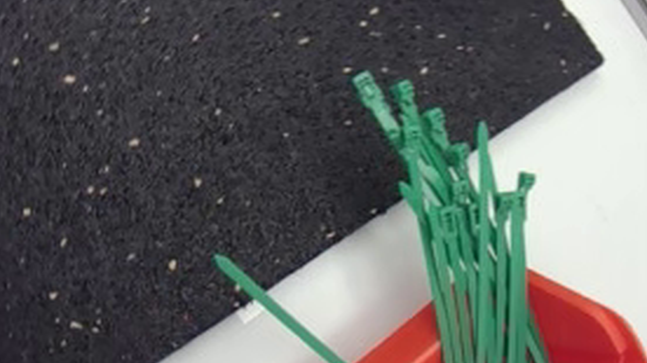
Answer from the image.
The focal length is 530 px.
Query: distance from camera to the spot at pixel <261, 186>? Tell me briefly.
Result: The spot at pixel <261, 186> lies at roughly 29.4 centimetres from the camera.
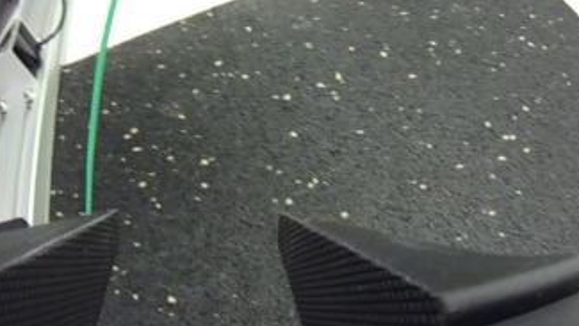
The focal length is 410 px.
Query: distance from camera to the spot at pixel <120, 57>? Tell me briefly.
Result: The spot at pixel <120, 57> lies at roughly 41.8 centimetres from the camera.
